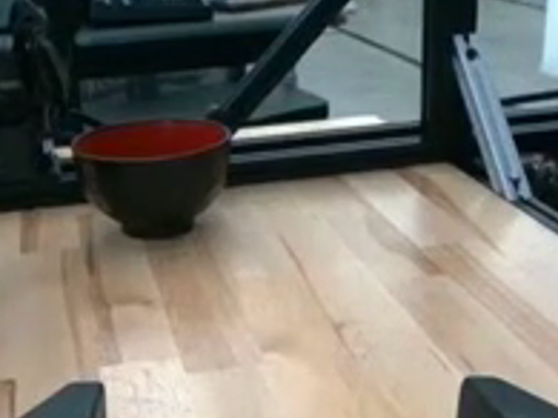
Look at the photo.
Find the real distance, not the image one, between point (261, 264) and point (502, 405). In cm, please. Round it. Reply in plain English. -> Looks like 53 cm.
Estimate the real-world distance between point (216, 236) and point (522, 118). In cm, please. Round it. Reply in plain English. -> 34 cm or so.
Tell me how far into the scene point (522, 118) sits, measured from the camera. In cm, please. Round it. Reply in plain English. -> Roughly 86 cm.
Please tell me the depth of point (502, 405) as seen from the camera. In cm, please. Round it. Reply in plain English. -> Looks like 10 cm.
